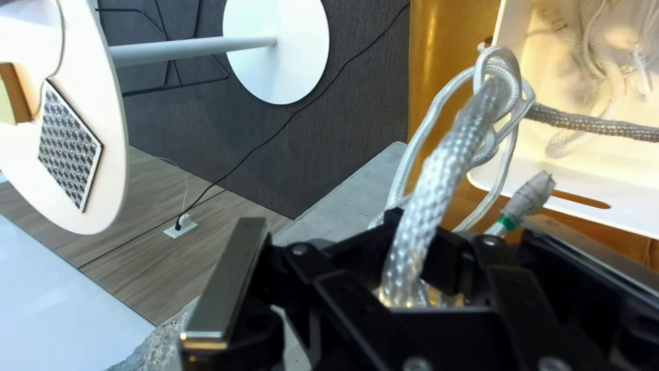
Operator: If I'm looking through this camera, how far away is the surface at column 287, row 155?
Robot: 2.011m.
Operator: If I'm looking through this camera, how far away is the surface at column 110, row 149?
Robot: 0.818m.
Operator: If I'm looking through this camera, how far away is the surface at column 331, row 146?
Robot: 1.845m.
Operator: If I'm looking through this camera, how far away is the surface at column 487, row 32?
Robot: 0.665m.
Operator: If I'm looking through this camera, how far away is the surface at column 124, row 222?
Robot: 1.960m.
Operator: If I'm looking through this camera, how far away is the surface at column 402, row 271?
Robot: 0.133m.
